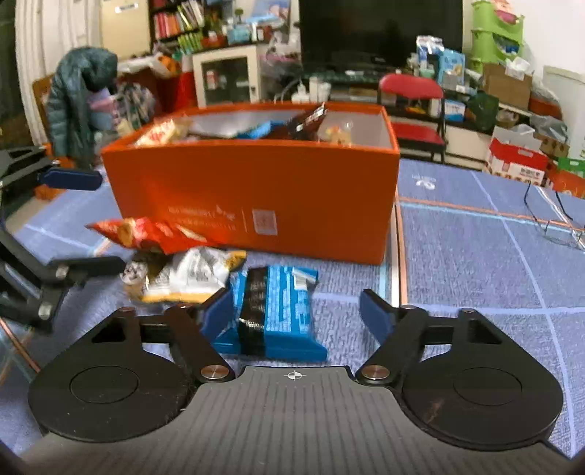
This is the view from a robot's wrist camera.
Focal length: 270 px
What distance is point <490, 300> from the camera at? approximately 187 mm
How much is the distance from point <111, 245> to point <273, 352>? approximately 235 mm
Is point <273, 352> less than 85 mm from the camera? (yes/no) no
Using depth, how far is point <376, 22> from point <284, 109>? approximately 1492 mm
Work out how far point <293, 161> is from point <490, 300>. approximately 201 mm
